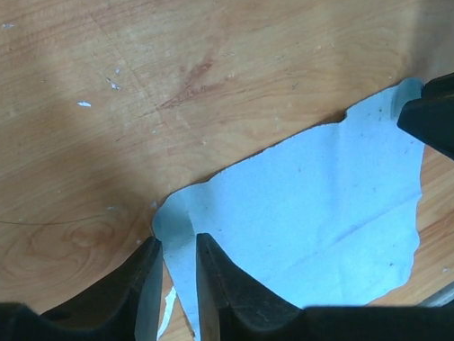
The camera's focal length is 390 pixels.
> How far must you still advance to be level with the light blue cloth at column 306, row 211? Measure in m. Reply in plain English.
0.025 m ahead.
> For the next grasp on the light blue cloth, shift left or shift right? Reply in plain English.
Right, judging by the image.
